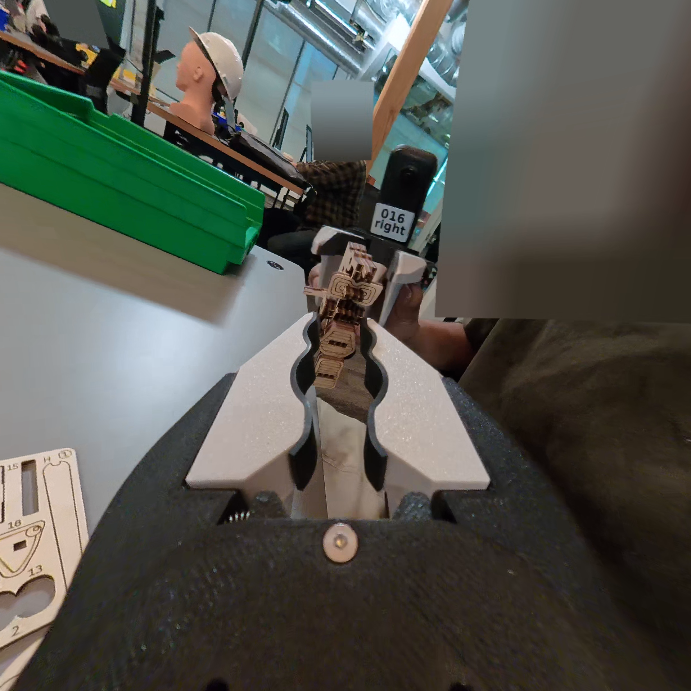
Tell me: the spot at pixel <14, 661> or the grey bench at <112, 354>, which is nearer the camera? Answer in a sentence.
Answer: Weighing the spot at pixel <14, 661> against the grey bench at <112, 354> for camera distance, the nearer is the spot at pixel <14, 661>.
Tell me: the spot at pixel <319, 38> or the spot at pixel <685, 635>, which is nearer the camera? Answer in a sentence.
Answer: Weighing the spot at pixel <319, 38> against the spot at pixel <685, 635> for camera distance, the nearer is the spot at pixel <685, 635>.
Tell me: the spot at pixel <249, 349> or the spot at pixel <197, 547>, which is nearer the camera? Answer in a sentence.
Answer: Weighing the spot at pixel <249, 349> against the spot at pixel <197, 547> for camera distance, the nearer is the spot at pixel <197, 547>.
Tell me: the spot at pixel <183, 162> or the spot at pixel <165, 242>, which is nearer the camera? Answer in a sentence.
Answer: Weighing the spot at pixel <183, 162> against the spot at pixel <165, 242> for camera distance, the nearer is the spot at pixel <165, 242>.
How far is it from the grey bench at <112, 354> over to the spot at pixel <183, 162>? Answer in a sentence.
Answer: In the real scene, the grey bench at <112, 354> and the spot at pixel <183, 162> are separated by 430 mm, point to point.
